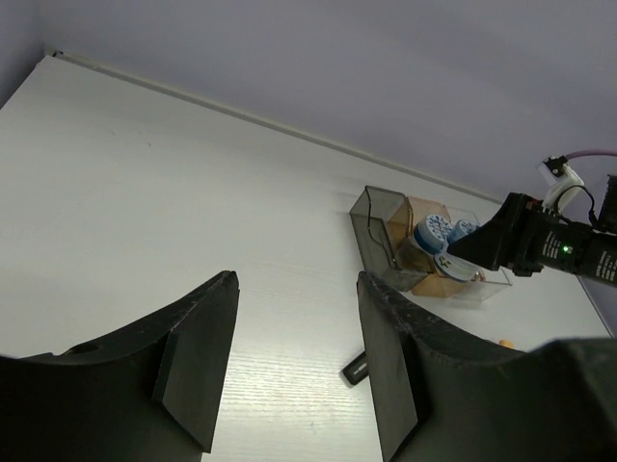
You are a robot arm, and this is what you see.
[request] Distance of the spot at <283, 250> relative to the spot at <252, 351>? (in inches) Roughly is fine.
[reply] 6
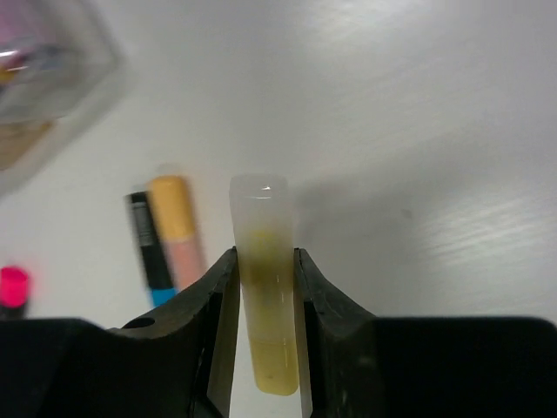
[request] Distance of the spot at <337, 258> relative to the spot at <243, 224>? (in inches) Roughly is fine.
[reply] 4
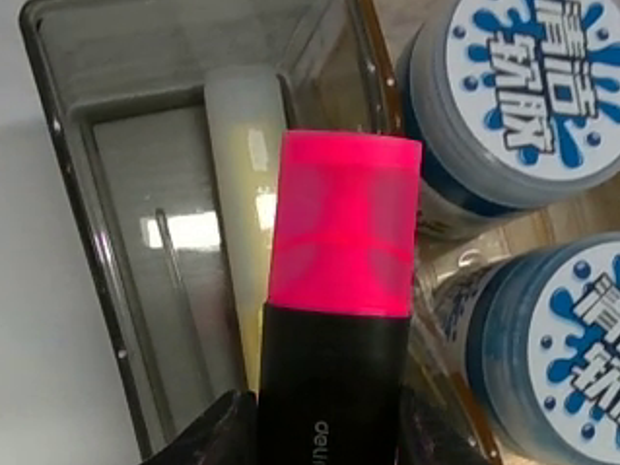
[request] Distance of the spot at <348, 393> relative to the spot at <552, 26>? (in inches) Roughly is fine.
[reply] 5
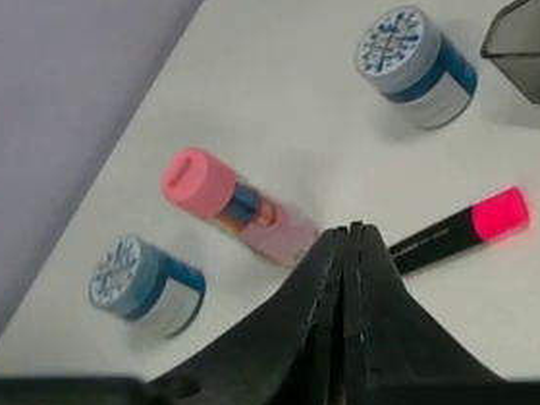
[request] Distance of the spot at <230, 390> relative to the spot at <357, 108>? (in inches) Roughly is fine.
[reply] 22
